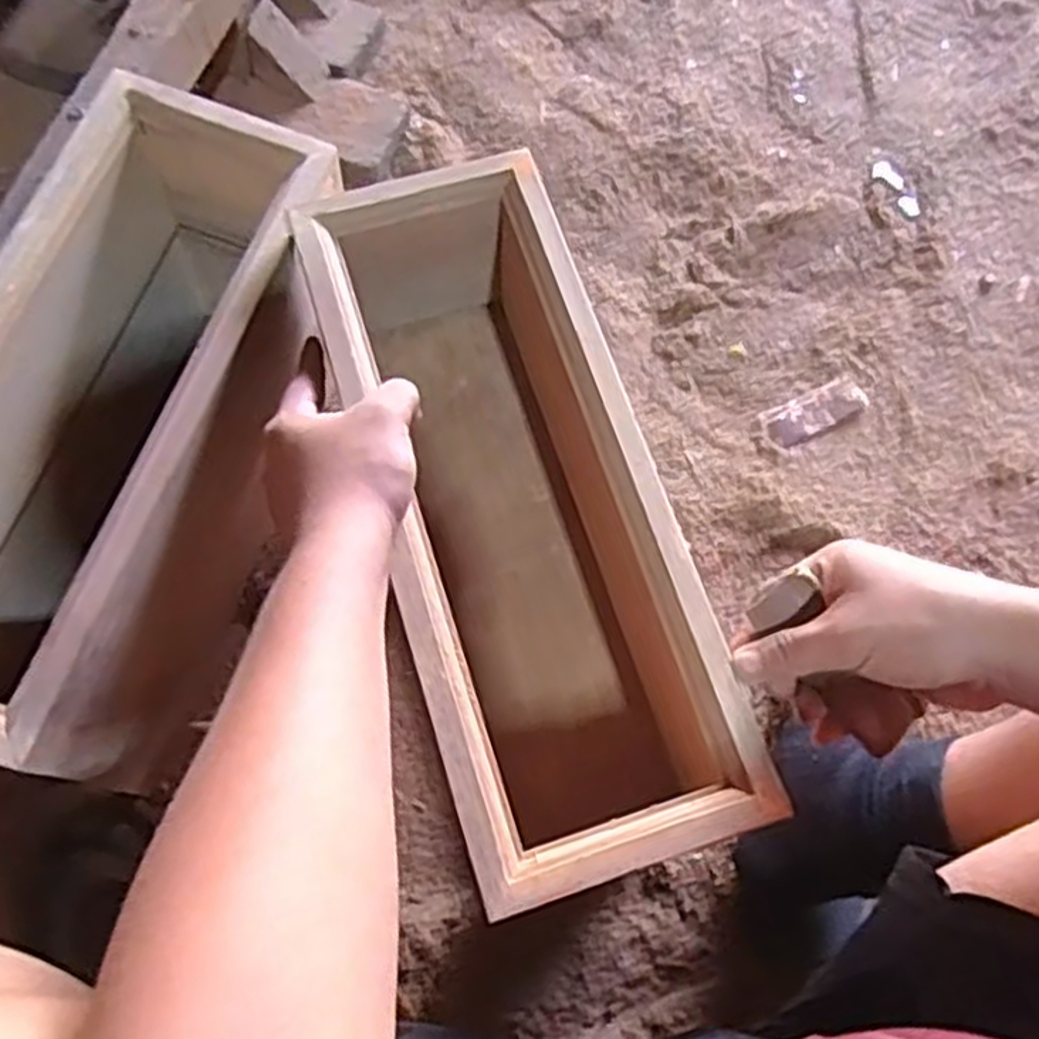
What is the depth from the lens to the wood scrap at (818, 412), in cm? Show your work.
Opposite edges: (758, 439), (864, 391)
Actual size parallel to the image plane ≈ 10.1 cm
Size in the image = √((864 − 758)² + (439 − 391)²) = 116 px
Focal length ≈ 950 px
Depth = focal length × actual size / size in the image = 950 × 10.1 / 116 = 82.7 cm
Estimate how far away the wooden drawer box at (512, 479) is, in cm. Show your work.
Opposite edges: (400, 177), (643, 867)
Actual size parallel to the image plane ≈ 41.4 cm
Size in the image = √((643 − 400)² + (867 − 177)²) = 732 px
Depth = focal length × actual size / size in the image = 950 × 41.4 / 732 = 53.7 cm
